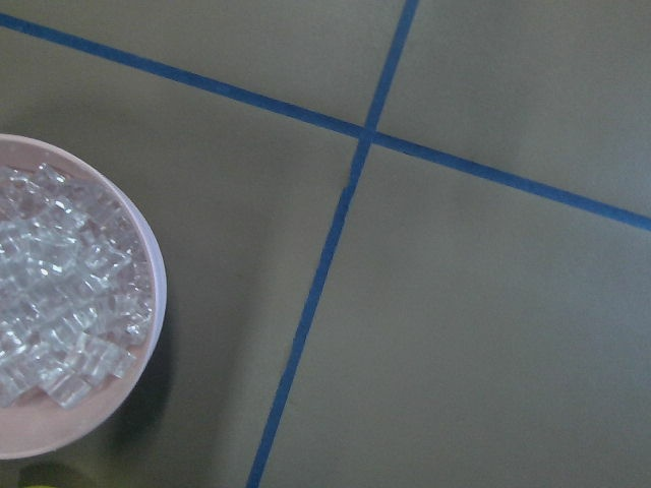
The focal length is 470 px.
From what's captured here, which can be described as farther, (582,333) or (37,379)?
(582,333)

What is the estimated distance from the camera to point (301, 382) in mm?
384

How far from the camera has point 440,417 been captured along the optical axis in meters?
0.385

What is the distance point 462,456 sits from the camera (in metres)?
0.386

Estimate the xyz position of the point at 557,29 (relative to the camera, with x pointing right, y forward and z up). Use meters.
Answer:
(0.183, 0.371, 0.168)

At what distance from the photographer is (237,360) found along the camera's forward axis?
384 millimetres

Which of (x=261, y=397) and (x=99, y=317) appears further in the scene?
(x=261, y=397)

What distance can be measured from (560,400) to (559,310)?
7.4 centimetres

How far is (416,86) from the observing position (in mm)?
374

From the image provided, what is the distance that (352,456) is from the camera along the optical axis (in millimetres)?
386

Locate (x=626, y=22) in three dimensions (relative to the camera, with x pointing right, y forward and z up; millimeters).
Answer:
(237, 370, 174)

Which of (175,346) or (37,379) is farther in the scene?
(175,346)

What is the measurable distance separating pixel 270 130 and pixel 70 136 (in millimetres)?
160

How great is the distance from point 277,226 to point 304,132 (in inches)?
3.07

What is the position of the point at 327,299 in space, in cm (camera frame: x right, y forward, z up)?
(0.0, 38.1, -4.6)

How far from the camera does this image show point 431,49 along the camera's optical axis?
37.2 centimetres

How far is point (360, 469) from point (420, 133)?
0.278 m

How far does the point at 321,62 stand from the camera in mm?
373

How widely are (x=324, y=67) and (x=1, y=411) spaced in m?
0.347

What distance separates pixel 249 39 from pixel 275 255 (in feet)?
0.569

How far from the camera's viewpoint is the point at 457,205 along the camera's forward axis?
1.237 ft
